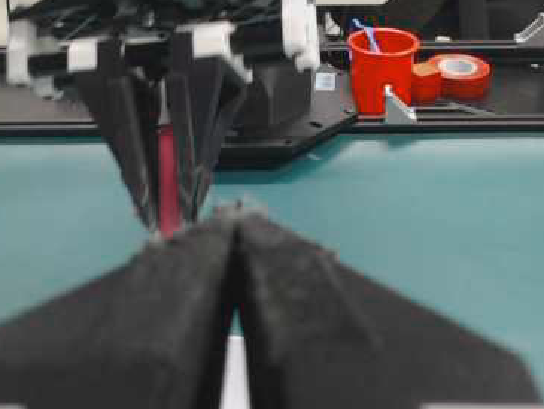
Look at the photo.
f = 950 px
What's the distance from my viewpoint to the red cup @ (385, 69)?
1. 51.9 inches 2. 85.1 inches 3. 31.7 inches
3.
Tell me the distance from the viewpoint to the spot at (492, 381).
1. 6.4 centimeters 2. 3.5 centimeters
1.
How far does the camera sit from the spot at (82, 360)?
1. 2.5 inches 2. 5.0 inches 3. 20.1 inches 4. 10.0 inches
1.
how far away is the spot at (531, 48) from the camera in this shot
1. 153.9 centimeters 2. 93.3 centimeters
2.
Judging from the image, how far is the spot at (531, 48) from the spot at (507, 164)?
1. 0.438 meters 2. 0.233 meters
2.
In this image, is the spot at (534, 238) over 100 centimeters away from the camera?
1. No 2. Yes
1.
